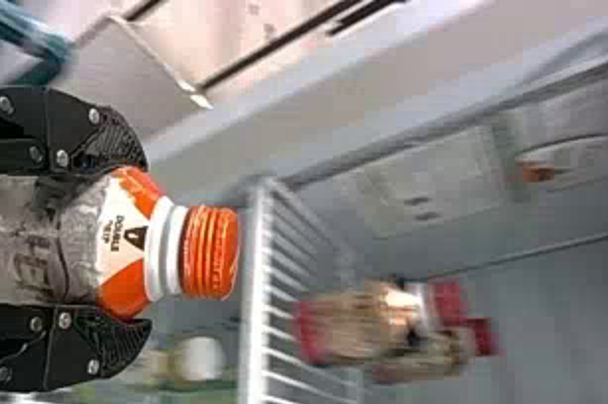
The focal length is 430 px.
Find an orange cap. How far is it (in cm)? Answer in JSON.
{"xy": [210, 230], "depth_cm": 17.1}
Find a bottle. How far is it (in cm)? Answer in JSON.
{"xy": [103, 246], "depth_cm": 14.8}
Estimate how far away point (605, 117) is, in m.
0.34
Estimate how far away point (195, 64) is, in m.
1.33
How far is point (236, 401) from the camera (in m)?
0.51
